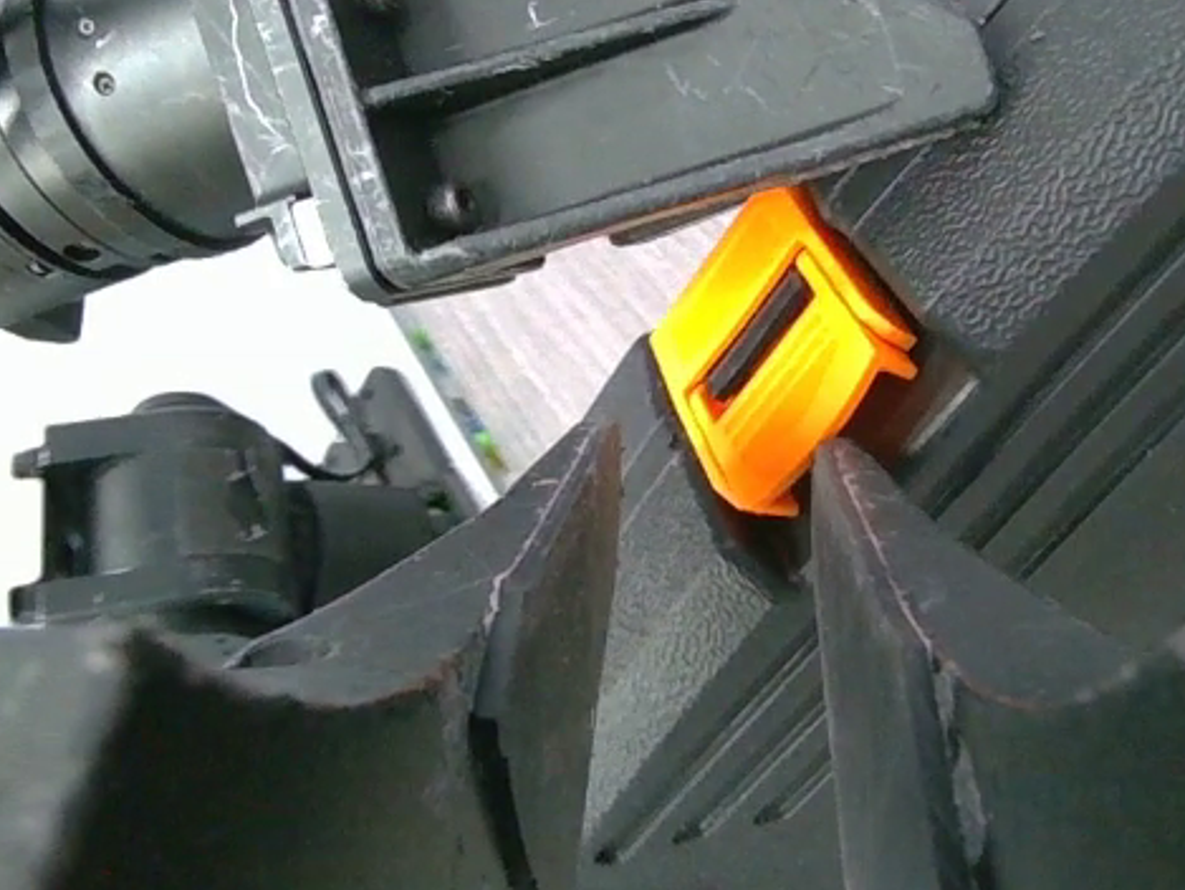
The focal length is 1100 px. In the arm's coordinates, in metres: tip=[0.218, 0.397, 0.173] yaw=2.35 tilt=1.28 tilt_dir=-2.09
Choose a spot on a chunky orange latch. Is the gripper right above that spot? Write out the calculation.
Chunky orange latch: pixel (784, 329)
Going straight down, the gripper lands at: (739, 461)
Offset right in the picture ≈ 0.005 m
Offset up in the picture ≈ 0.019 m
Picture right, in the arm's axes = (cos(yaw), sin(yaw)) = (cos(2.35), sin(2.35)) = (-0.703, 0.711)
Picture up, in the arm's axes = (-sin(yaw), cos(yaw)) = (-0.711, -0.703)
Move = offset right × picture right + offset up × picture up = 0.005 × (-0.703, 0.711) + 0.019 × (-0.711, -0.703) = (-0.017, -0.010) m
Goal = tip + move = (0.218, 0.397) + (-0.017, -0.010) = (0.201, 0.387) m
Distance to move = √((-0.017)² + (-0.010)²) = 0.01972 m
Lined up (within 0.02 m)? 0.01972 < 0.02, so yes
